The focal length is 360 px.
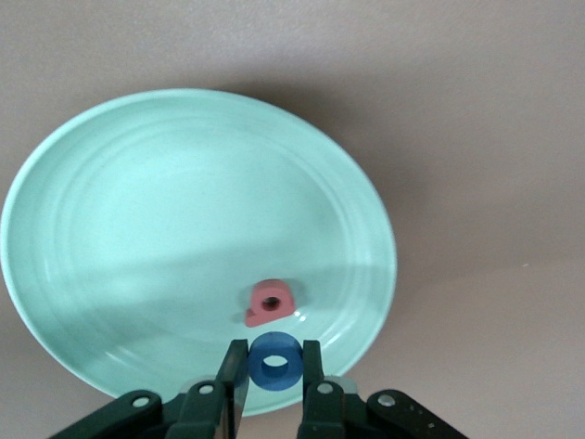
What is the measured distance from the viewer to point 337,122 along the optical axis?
0.18m

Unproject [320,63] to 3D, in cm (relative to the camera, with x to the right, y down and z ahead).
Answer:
(1.3, -7.4, 17.1)

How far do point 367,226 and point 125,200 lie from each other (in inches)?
4.97

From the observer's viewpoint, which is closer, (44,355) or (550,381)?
(44,355)

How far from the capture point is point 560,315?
24.1cm

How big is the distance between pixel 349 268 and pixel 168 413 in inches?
4.80

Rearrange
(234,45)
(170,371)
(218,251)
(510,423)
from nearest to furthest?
(234,45), (218,251), (170,371), (510,423)

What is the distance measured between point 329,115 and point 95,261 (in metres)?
0.15

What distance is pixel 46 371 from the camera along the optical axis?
239 millimetres

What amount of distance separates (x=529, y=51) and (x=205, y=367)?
253 mm

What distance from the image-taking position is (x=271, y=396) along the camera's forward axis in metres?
0.23

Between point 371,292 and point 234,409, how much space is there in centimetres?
10.1

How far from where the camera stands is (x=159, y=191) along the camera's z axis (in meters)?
0.19

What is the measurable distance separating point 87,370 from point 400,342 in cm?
19.7

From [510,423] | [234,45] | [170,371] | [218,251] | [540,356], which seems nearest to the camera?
[234,45]

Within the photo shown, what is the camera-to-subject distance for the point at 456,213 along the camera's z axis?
8.11 inches

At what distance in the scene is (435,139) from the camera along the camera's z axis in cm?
18.8

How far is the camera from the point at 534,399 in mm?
274

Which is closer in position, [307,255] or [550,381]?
[307,255]

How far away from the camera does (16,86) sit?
16.9 centimetres

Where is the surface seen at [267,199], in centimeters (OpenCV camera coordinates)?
(-1.3, -1.1, 19.2)

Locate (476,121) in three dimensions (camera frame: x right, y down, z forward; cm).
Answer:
(9.6, -5.1, 18.6)

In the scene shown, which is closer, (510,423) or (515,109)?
(515,109)
